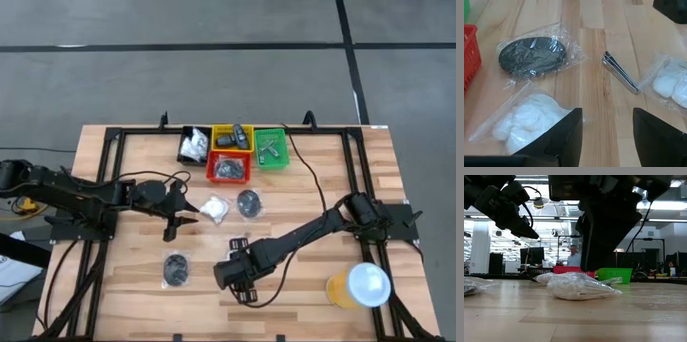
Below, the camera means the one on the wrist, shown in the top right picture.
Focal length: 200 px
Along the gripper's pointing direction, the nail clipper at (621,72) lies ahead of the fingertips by 167 millimeters.
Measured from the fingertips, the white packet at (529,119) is 129 millimeters away.
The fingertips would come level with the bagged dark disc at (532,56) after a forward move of 191 millimeters.
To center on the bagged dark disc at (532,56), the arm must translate left.
